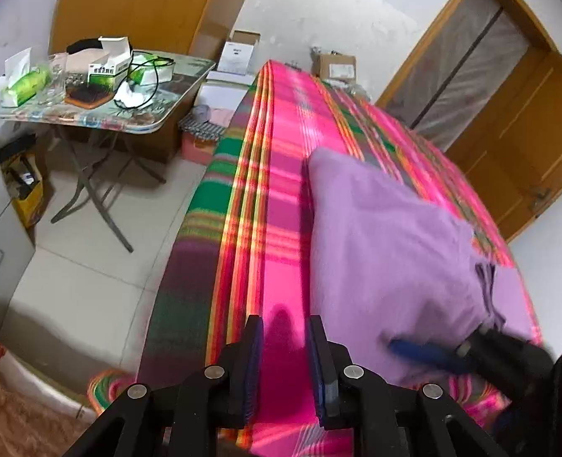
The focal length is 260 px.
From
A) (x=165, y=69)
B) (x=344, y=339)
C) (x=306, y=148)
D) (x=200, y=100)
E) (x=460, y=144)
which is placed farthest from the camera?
(x=460, y=144)

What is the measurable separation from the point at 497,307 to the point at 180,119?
4.311 feet

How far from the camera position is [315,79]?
0.61 m

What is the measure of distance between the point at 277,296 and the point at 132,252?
0.90 meters

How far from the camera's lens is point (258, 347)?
3.86 inches

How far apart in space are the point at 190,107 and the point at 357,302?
130.0 cm

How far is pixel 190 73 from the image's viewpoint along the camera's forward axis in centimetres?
66.1

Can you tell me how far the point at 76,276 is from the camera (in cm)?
70.0

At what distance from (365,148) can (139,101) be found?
47.6 cm

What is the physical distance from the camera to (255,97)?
35.7 centimetres

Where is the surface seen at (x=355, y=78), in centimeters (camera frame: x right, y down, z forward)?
(38.7, -81.5, 117.7)

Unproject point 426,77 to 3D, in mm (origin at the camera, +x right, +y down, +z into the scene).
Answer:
(1029, -1130, 1413)

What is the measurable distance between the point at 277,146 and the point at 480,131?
6.583ft

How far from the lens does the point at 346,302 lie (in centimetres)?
15.6

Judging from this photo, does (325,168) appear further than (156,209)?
No

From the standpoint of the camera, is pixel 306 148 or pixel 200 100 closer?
pixel 306 148

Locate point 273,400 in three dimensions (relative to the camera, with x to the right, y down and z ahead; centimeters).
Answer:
(-0.5, 9.4, 11.8)

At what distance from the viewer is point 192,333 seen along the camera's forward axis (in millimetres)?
126

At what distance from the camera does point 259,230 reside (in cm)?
19.2

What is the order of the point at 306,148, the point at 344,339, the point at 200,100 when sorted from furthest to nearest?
the point at 200,100 > the point at 306,148 > the point at 344,339

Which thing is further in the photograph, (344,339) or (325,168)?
(325,168)

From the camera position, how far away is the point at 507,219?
1042 mm

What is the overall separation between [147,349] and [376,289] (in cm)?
15.2
